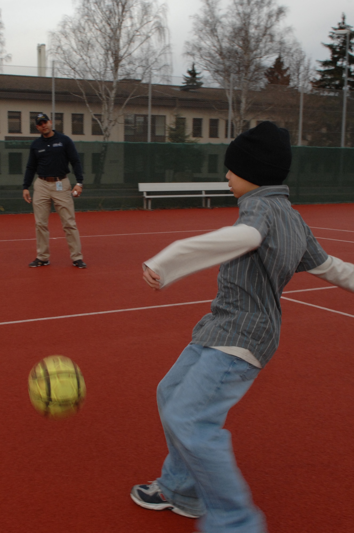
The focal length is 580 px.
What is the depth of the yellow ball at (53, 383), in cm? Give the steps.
Opposite edges: (57, 355), (57, 418)
Actual size ≈ 28.8 cm
Size in pixels = 418 − 355 = 63 px
Depth = focal length × actual size / size in pixels = 580 × 28.8 / 63 = 265.1 cm
